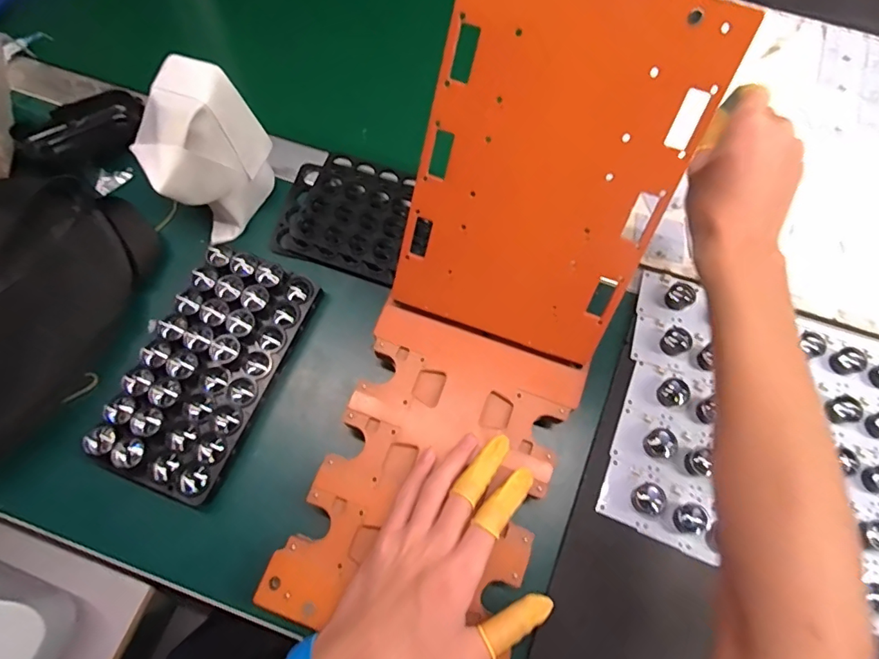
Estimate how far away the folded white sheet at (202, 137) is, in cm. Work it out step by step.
Edge pixels: (151, 84), (270, 195)
Physical span ≈ 13.3 cm
Apparent span = √((270 − 151)² + (195 − 84)²) = 163 px
Focal length ≈ 490 px
Distance = focal length × physical span / apparent span = 490 × 13.3 / 163 = 40.0 cm
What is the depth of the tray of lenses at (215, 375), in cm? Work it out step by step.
Edge pixels: (259, 258), (136, 483)
Physical span ≈ 20.7 cm
Apparent span = √((259 − 136)² + (483 − 258)²) = 256 px
Distance = focal length × physical span / apparent span = 490 × 20.7 / 256 = 39.6 cm
